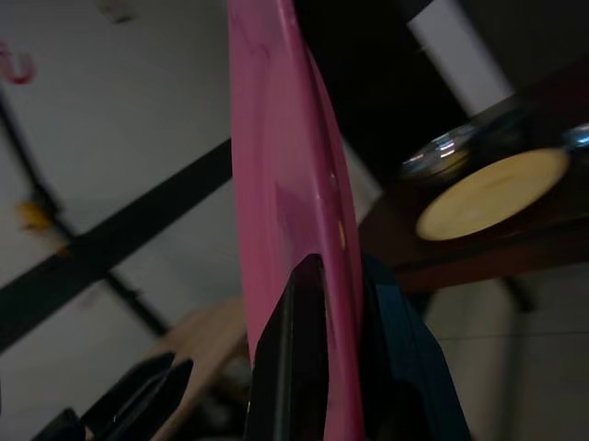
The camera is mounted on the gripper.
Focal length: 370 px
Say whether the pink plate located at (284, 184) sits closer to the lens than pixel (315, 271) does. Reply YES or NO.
NO

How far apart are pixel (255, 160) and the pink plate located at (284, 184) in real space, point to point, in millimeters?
approx 46 millimeters

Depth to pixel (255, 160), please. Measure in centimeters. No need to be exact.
Around 18 centimeters.

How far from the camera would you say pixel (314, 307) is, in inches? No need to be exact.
Looks like 3 inches.

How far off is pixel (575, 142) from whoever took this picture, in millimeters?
Somewhere near 491 millimeters.

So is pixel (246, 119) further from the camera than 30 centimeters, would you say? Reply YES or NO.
NO

